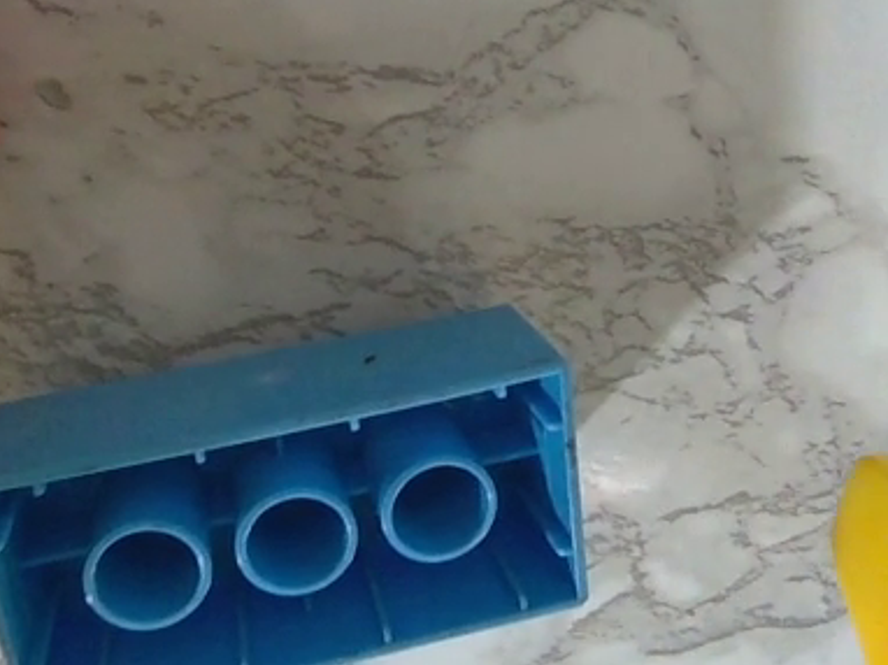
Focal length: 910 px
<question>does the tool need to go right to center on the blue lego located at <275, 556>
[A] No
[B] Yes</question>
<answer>A</answer>
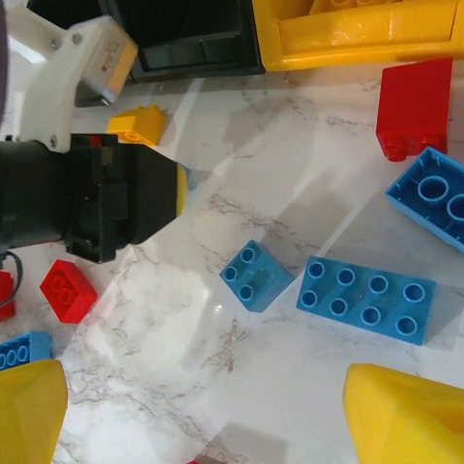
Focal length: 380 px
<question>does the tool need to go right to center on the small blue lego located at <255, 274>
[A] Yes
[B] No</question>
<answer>A</answer>
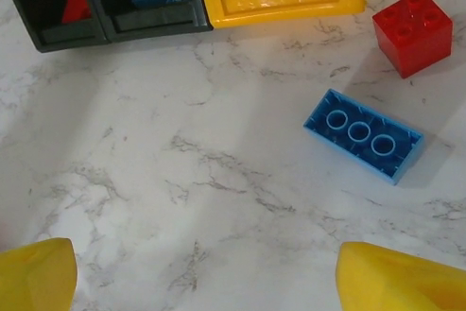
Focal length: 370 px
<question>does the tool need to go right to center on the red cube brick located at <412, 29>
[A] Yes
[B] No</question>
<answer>A</answer>
